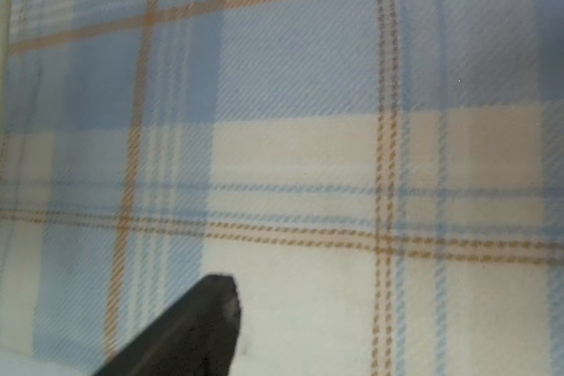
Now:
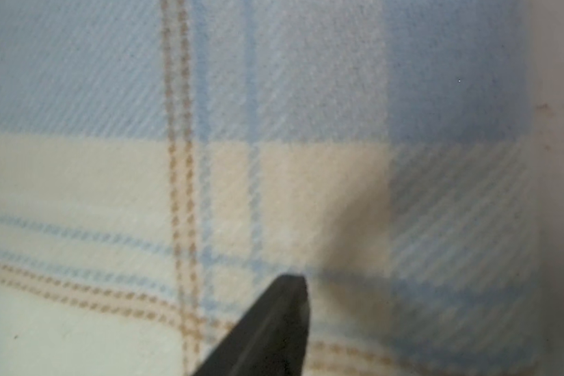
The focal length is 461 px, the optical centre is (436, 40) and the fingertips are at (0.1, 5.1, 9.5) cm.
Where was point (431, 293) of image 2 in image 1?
out of view
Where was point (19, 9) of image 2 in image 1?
[264, 35]
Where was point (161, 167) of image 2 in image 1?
[372, 131]
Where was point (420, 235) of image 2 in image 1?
out of view
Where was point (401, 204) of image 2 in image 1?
[549, 138]
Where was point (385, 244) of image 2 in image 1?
[538, 165]
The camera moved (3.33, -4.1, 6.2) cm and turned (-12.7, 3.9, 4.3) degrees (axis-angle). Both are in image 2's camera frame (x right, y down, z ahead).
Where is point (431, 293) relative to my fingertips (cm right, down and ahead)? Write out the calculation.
Same point in image 1: out of view, so can't triangulate
Depth: about 9.6 cm
Right of the camera: about -0.1 cm
Down from the camera: about 4.9 cm
Offset = (right, down, depth) - fingertips = (-0.1, 4.9, 9.6) - (0.1, 5.1, 9.5) = (-0.2, -0.2, 0.1) cm
Is that point where the fingertips would close? yes
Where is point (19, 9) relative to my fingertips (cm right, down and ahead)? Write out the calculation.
Same point in image 1: (264, 35)
Lens distortion: small
With the camera's turn undone = (264, 35) rotated by (12.7, -3.9, -4.3) degrees = (219, -56)
Parallax in x = 219 - 19 = 200 px
Pixels from centre = 219 - 436 = -217 px
Depth = (focal length * move right - pixels from centre * move ahead) / parallax = (461 * 3.33 - (-217) * 6.2) / 200 = (1535.13 - (-1345.4)) / 200 = 2880.53 / 200 = 14.4 cm
Right of the camera = (x - centre x) * depth / focal length = (19 - 436) * 14.4 / 461 = -13.0 cm
Down from the camera = (y - centre y) * depth / focal length = (9 - 40) * 14.4 / 461 = -1.0 cm
Offset = (right, down, depth) - fingertips = (-13.0, -1.0, 14.4) - (0.1, 5.1, 9.5) = (-13.1, -6.1, 4.9) cm
Is that point where the fingertips would close? no
